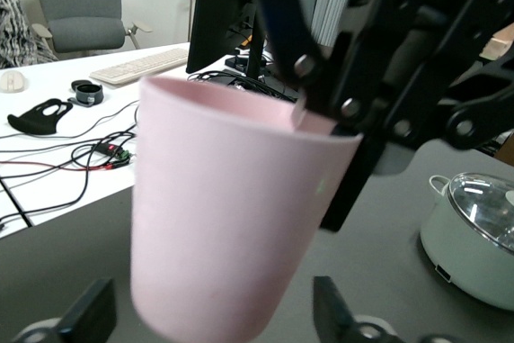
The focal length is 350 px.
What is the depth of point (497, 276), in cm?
58.1
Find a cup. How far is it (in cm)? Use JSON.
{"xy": [235, 186], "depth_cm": 11.7}
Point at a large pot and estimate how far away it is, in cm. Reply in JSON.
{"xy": [471, 236], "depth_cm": 59.3}
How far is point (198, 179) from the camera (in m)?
0.117
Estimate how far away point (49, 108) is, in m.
0.929
